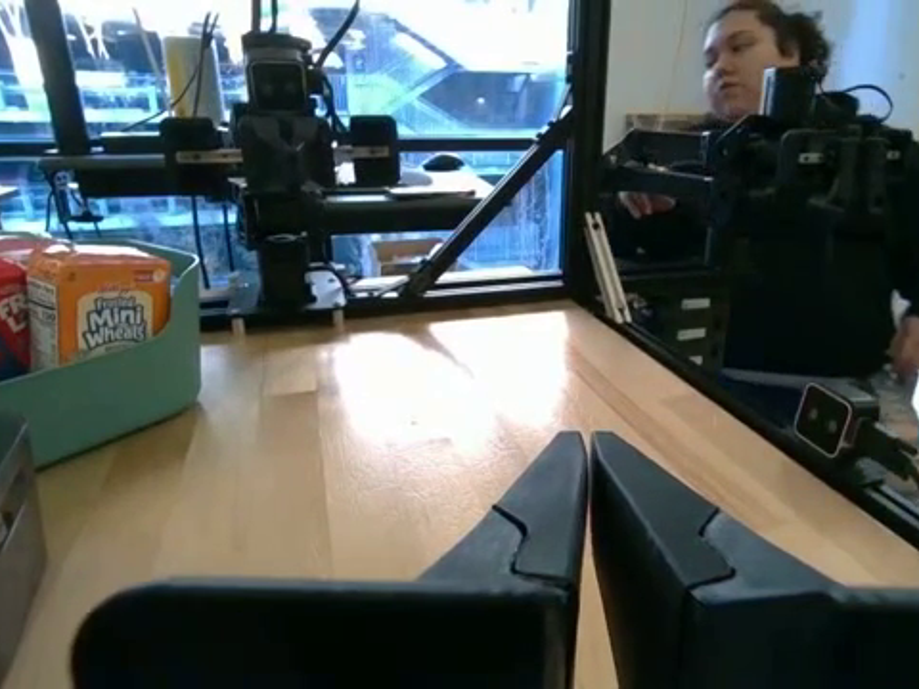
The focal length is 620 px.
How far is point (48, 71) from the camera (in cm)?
95.8
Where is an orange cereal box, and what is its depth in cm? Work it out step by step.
Position in the image: (100, 286)
Edge pixels: (98, 245), (98, 355)
Size in the image = 355 - 245 = 110 px
Actual size ~ 7.6 cm
Distance = focal length * actual size / size in the image = 620 * 7.6 / 110 = 42.8 cm
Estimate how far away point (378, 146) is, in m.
0.562
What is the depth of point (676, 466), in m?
0.449
